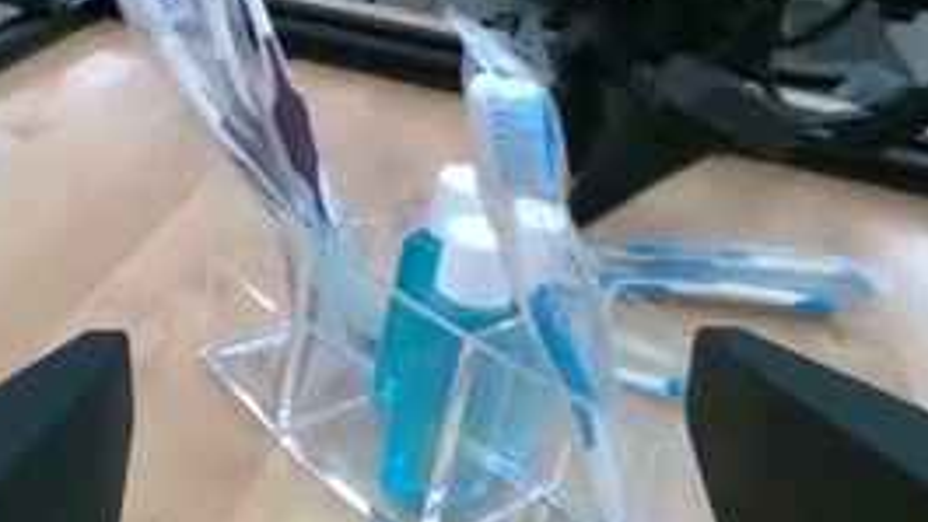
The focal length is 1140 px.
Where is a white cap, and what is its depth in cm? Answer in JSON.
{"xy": [474, 282], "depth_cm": 33.9}
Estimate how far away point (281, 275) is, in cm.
47.7
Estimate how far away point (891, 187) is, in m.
0.649
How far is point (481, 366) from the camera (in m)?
0.340
